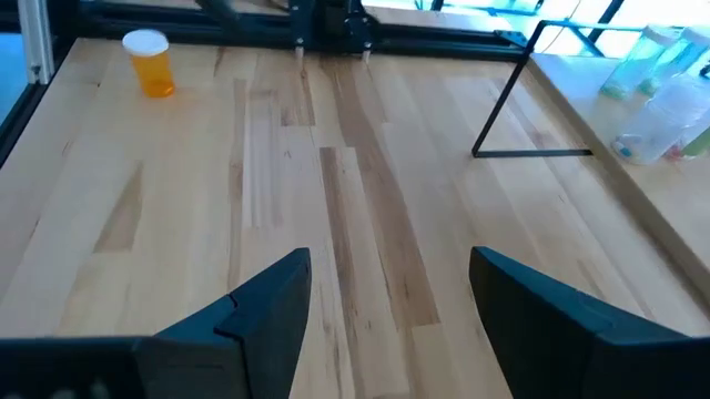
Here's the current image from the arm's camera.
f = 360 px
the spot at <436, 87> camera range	22in
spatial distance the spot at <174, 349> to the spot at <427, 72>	24in
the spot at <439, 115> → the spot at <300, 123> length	8in
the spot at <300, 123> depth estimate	18in
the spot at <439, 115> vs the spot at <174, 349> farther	The spot at <439, 115>
